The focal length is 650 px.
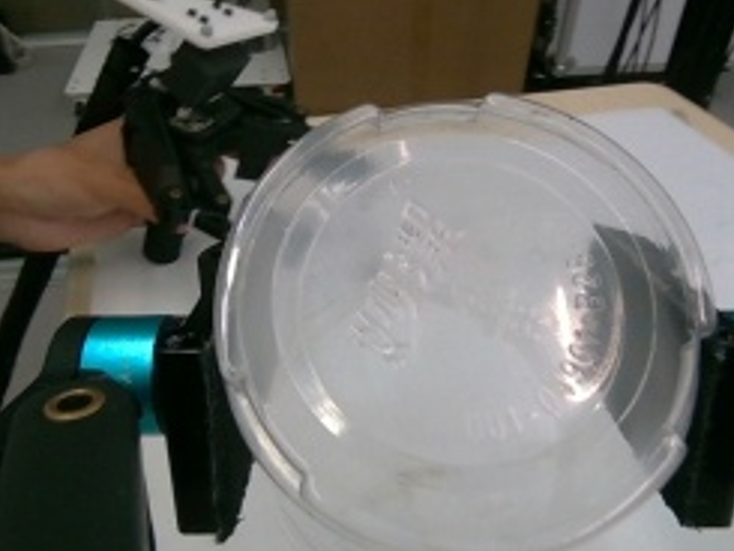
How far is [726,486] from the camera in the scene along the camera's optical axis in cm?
8.5

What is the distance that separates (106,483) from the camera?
0.059 m

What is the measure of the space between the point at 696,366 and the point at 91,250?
1.385 feet

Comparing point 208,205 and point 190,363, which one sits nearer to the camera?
point 190,363

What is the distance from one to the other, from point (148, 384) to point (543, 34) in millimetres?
2130

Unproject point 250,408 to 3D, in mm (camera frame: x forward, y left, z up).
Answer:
(80, 14, -16)

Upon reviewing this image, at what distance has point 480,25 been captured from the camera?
1848 mm

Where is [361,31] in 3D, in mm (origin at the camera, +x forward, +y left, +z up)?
(1746, 16, 665)

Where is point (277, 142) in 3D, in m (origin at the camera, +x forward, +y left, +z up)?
(0.371, 0.051, 0.077)

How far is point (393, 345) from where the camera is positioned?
0.277ft

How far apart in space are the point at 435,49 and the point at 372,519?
75.31 inches

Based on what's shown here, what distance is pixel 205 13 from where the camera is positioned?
311mm

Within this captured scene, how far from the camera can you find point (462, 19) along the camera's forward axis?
5.971ft

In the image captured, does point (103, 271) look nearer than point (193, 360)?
No

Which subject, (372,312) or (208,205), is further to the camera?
(208,205)

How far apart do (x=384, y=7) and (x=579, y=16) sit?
1.977 ft

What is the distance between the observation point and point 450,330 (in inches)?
3.34

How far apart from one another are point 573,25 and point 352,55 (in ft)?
2.222

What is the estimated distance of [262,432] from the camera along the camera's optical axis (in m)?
0.079

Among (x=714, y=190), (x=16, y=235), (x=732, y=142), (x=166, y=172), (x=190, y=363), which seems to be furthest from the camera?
(x=732, y=142)

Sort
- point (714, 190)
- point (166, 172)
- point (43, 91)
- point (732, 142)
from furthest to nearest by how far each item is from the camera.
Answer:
point (43, 91)
point (732, 142)
point (714, 190)
point (166, 172)

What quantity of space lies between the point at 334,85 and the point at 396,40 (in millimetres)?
215

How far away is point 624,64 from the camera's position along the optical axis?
4.117 ft
